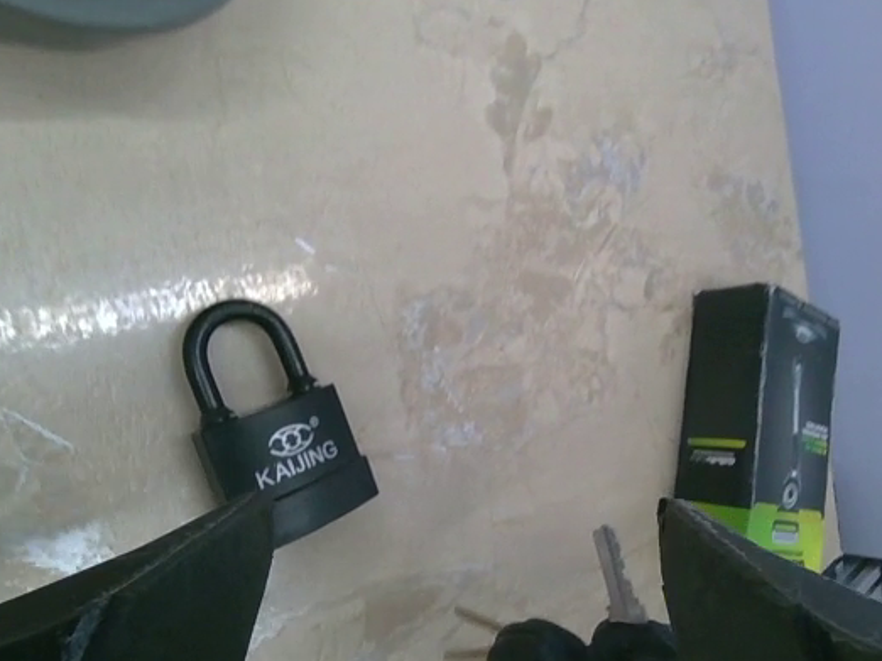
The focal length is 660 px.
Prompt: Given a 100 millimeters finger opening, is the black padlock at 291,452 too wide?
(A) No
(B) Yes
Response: A

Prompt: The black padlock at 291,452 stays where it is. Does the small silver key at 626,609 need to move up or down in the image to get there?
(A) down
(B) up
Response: B

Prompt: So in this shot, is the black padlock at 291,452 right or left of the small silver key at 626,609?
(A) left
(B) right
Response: A

